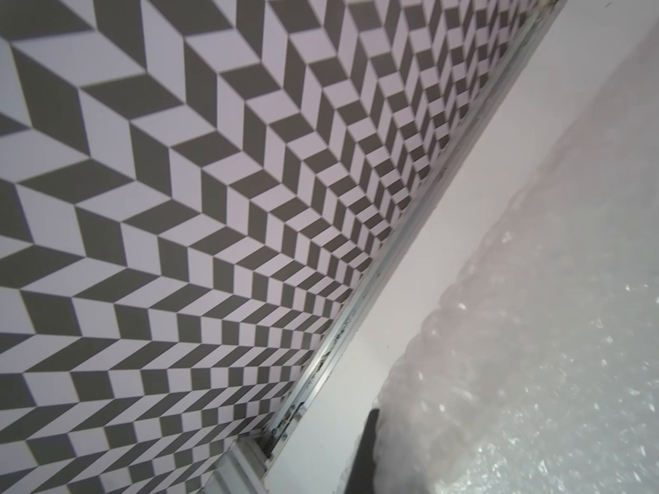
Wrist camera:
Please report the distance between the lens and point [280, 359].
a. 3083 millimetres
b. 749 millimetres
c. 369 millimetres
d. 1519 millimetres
c
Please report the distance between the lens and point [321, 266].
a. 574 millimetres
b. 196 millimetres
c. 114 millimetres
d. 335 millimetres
d
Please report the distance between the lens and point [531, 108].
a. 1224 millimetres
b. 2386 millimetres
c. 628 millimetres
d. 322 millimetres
d
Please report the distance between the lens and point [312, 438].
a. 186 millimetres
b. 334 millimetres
b
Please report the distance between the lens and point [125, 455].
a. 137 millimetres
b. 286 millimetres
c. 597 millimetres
b
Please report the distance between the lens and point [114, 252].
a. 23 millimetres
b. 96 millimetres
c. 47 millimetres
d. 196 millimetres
d
